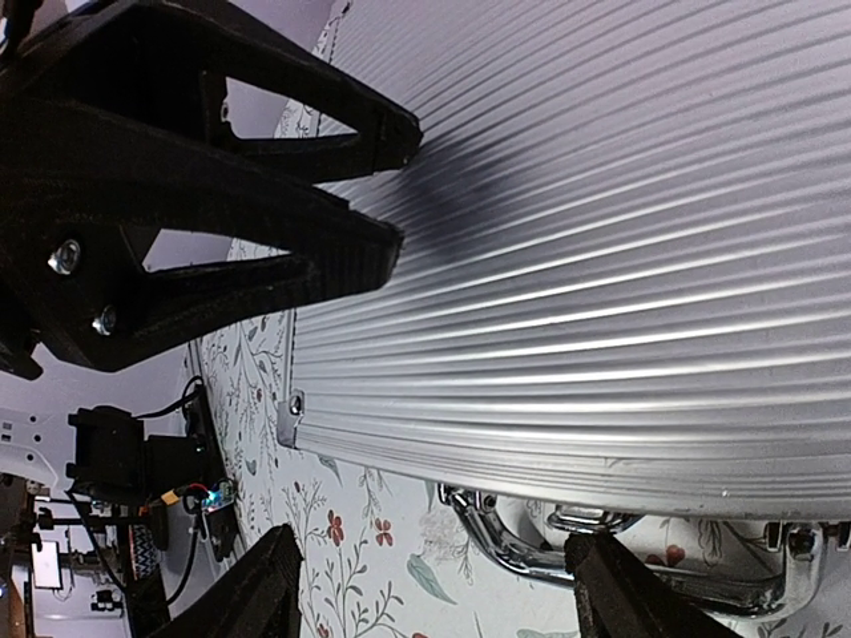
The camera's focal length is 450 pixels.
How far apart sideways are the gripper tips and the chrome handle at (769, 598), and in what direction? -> 0.08 metres to the right.
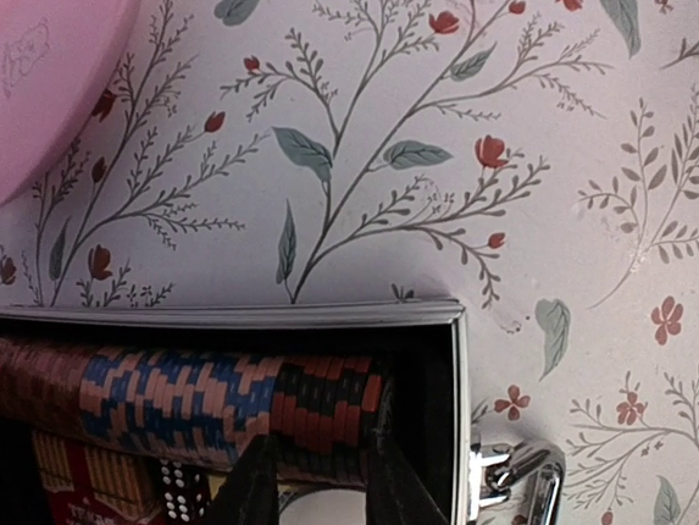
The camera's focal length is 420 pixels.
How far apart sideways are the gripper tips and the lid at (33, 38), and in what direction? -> 0.17 metres to the left.
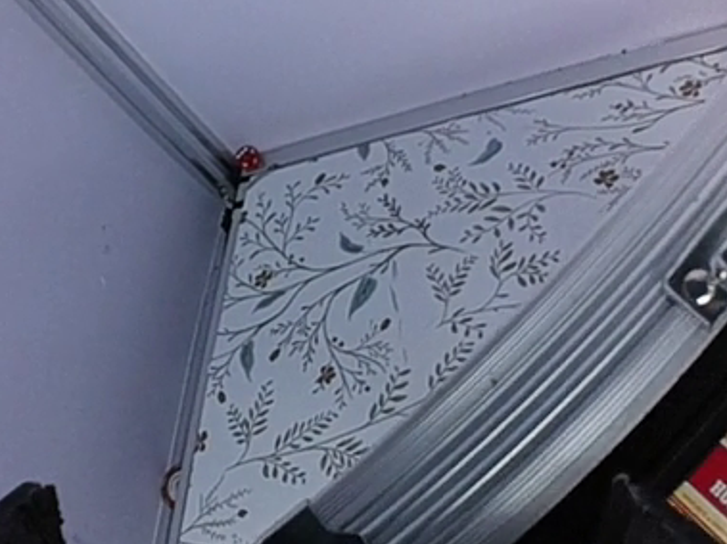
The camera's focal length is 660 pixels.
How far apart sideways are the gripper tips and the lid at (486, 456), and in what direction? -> 0.03 metres to the right.
